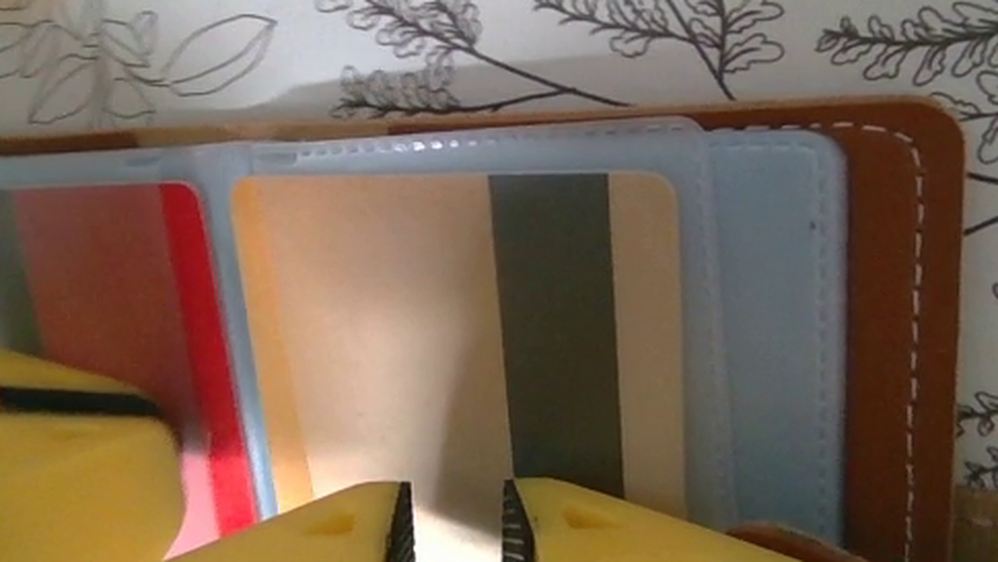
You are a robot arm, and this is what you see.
(1) How far is it from the fingertips to the tan card at <449, 499>?
Solution: 5 mm.
